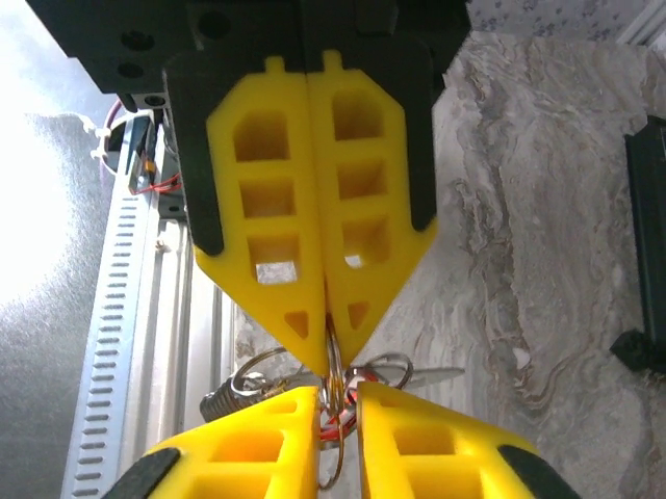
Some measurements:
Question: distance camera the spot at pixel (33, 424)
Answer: Depth: 0.332 m.

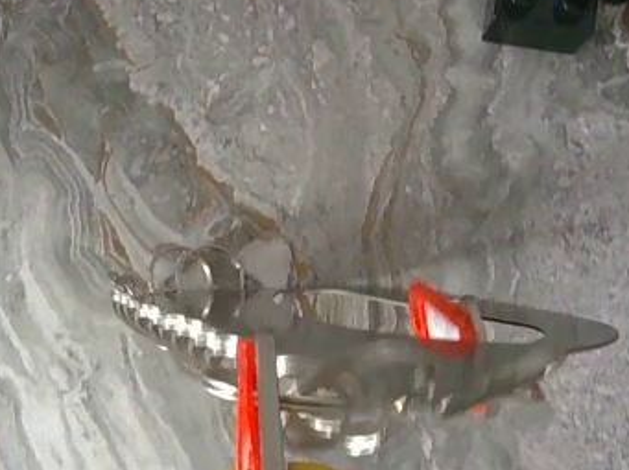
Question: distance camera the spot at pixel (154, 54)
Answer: Depth: 0.253 m.

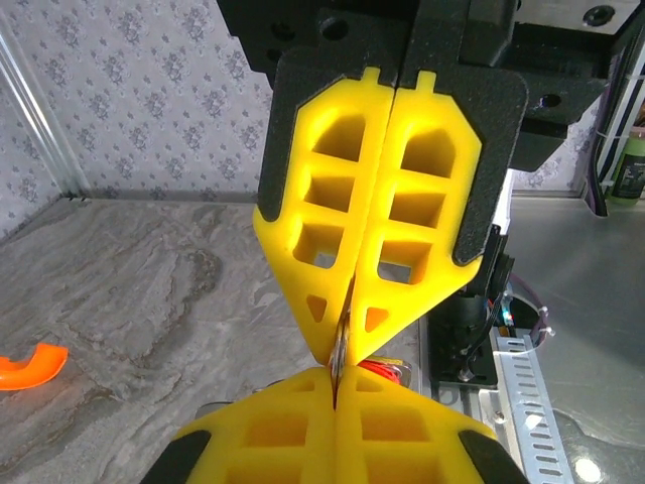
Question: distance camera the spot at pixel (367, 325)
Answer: Depth: 0.091 m.

